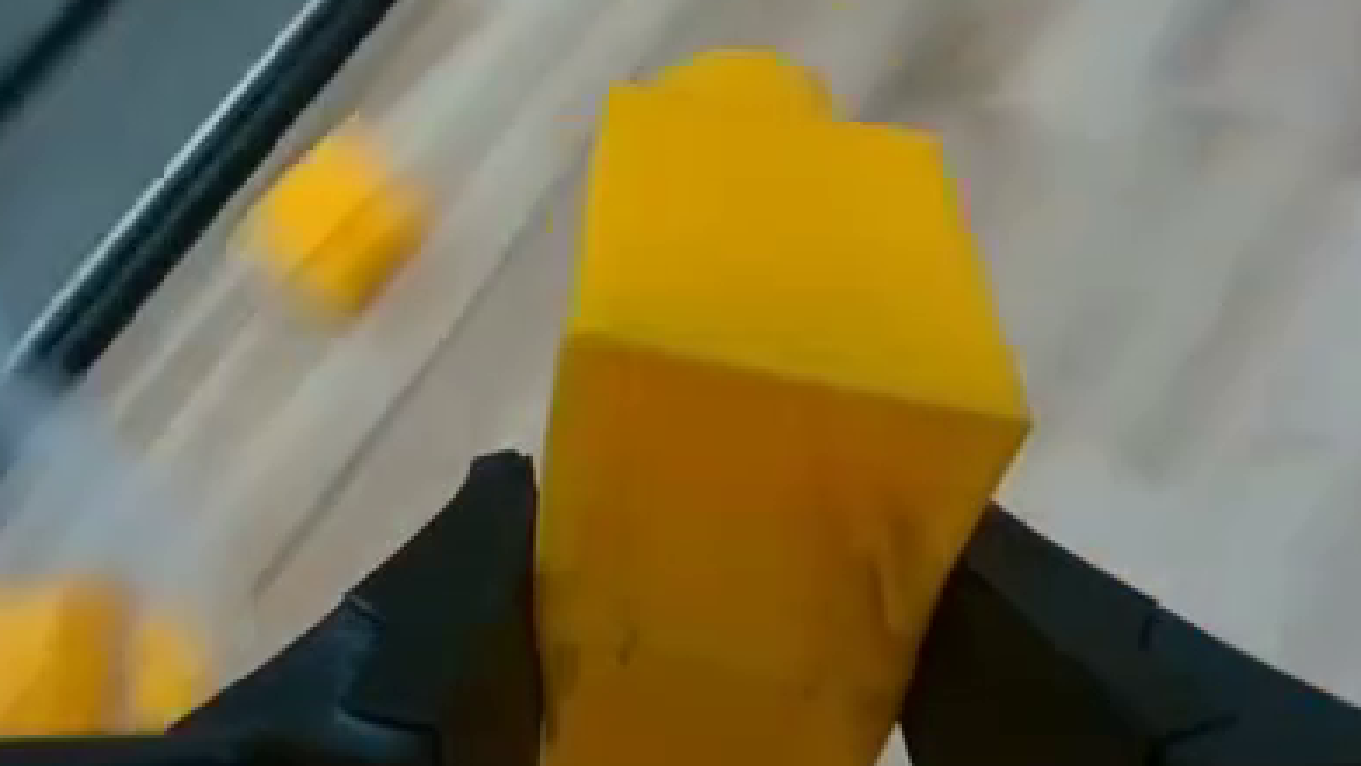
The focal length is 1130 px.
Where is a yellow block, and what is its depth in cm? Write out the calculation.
Pixel: (767, 430)
Edges: (549, 432), (986, 501)
Span in the image = sqrt((986 - 549)^2 + (501 - 432)^2) = 442 px
Real span: about 3.1 cm
Distance = focal length * real span / span in the image = 1130 * 3.1 / 442 = 7.9 cm
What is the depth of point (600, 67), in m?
0.52
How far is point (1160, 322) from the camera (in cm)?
43.3
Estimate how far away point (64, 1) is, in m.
1.74
